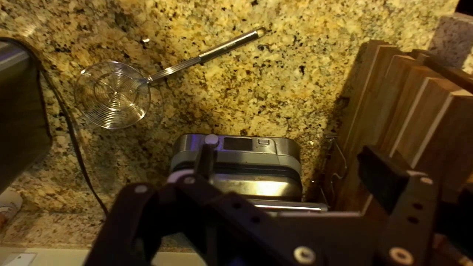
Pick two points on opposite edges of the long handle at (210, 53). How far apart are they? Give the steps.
Real span ≈ 25.7 cm
Opposite edges: (148, 82), (265, 29)
Span in pixels = √((265 − 148)² + (82 − 29)²) = 128 px
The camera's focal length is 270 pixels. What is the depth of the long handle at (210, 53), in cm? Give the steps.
Distance = focal length × real span ÷ span in pixels = 270 × 25.7 ÷ 128 = 54.2 cm
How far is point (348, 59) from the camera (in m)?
0.546
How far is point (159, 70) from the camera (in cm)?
56.1
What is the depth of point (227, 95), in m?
0.592
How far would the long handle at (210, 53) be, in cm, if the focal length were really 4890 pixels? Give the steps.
Distance = focal length × real span ÷ span in pixels = 4890 × 25.7 ÷ 128 = 981.8 cm
